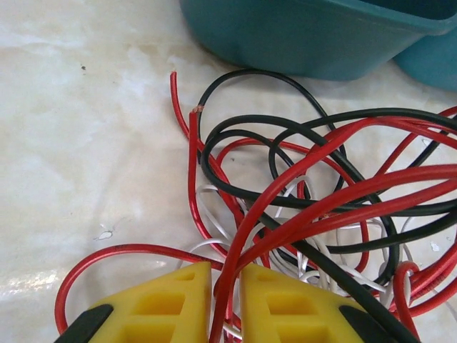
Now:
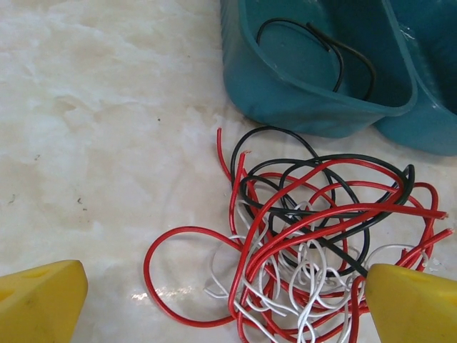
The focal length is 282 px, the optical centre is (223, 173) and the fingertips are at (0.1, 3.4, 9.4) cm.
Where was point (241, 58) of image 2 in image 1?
out of view
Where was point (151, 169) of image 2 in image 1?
[71, 143]
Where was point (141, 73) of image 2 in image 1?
[53, 0]
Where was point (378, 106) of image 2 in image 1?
[415, 17]
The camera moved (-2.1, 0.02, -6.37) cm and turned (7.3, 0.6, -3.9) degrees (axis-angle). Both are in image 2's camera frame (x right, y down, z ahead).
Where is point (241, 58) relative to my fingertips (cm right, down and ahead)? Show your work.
Same point in image 1: out of view, so can't triangulate
Estimated depth ≈ 19.6 cm
Right of the camera = (x - centre x) × depth / focal length = (241 - 223) × 19.6 / 282 = 1.3 cm
Down from the camera = (y - centre y) × depth / focal length = (58 - 173) × 19.6 / 282 = -8.0 cm
From the fingertips = (right, down, depth) - fingertips = (1.3, -8.0, 19.6) - (0.1, 3.4, 9.4) = (1.2, -11.4, 10.2) cm
Is that point where the fingertips would close? no
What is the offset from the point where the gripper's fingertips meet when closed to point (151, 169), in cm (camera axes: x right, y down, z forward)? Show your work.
Same point in image 1: (71, 143)
Lens distortion: small
Corrected for the turn = (71, 143) rotated by (-7.3, -0.6, 3.9) degrees = (70, 169)
Shift in x = 70 - 151 = -81 px
Pixels from centre = 70 - 223 = -153 px
Depth = (focal length × move right - pixels from centre × move ahead) / shift = (282 × (-2.1) - (-153) × (-6.37)) / (-81) = (-592.2 - 974.61) / (-81) = -1566.81 / (-81) = 19.3 cm
Right of the camera = (x - centre x) × depth / focal length = (151 - 223) × 19.3 / 282 = -4.9 cm
Down from the camera = (y - centre y) × depth / focal length = (169 - 173) × 19.3 / 282 = -0.3 cm
From the fingertips = (right, down, depth) - fingertips = (-4.9, -0.3, 19.3) - (0.1, 3.4, 9.4) = (-5.0, -3.7, 9.9) cm
Is that point where the fingertips would close? no
